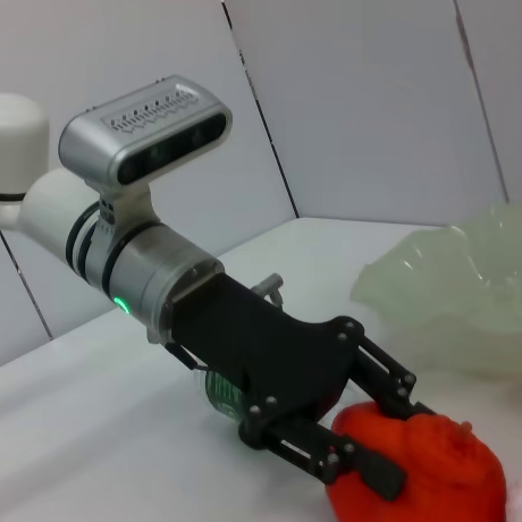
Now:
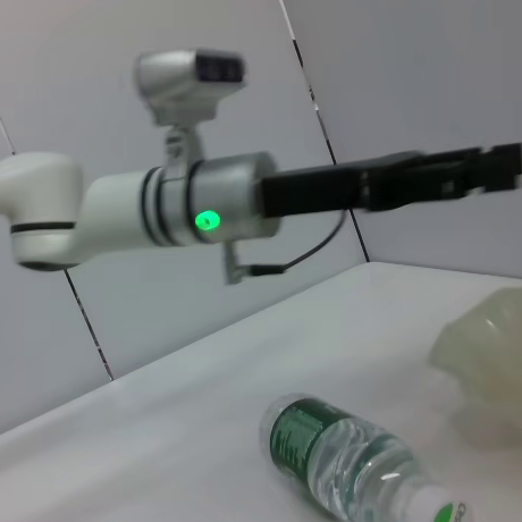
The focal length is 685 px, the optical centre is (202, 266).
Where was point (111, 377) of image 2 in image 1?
[50, 336]
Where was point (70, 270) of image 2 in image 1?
[7, 233]
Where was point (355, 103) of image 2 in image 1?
[281, 63]
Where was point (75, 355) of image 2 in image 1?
[14, 316]
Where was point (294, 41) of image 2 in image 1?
[223, 3]
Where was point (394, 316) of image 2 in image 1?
[320, 264]
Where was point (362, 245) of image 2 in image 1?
[291, 201]
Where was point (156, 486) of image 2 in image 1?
[99, 429]
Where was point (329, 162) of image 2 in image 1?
[258, 121]
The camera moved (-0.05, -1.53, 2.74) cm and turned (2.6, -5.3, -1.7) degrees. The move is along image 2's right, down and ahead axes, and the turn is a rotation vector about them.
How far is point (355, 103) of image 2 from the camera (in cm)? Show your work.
Same point in image 1: (281, 63)
Lens distortion: small
With the camera's turn undone = (281, 63) rotated by (-2.6, 5.3, 1.7) degrees = (350, 97)
Disparity in y = 97 - 103 = -6 px, too small to triangulate
Depth: about 86.7 cm
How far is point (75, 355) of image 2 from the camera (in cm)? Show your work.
Same point in image 1: (14, 316)
Lens distortion: small
With the camera's turn undone = (14, 316) rotated by (-2.6, 5.3, 1.7) degrees = (78, 341)
Disparity in y = 341 - 355 = -14 px
Pixels from centre = 341 - 266 = 75 px
Depth = (focal length * move down - pixels from centre * move ahead) / disparity = (685 * (-1.53) - 75 * 2.74) / (-14) = (-1048.05 - 205.5) / (-14) = -1253.55 / (-14) = 89.5 cm
